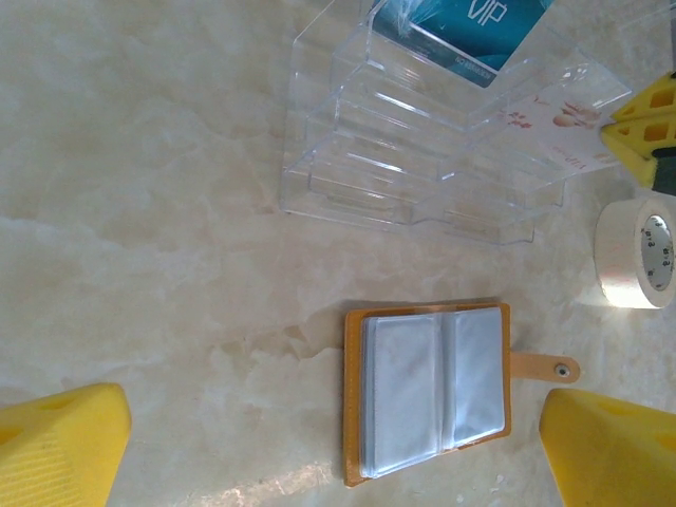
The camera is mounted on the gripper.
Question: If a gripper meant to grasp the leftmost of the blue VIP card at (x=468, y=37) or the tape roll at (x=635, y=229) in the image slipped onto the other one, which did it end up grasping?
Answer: The tape roll

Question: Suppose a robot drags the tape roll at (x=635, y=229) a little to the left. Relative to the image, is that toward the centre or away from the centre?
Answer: Toward the centre

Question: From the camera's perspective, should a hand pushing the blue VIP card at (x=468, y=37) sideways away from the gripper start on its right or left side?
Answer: Left

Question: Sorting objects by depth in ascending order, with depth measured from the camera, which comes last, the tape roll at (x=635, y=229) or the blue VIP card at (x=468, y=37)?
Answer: The tape roll

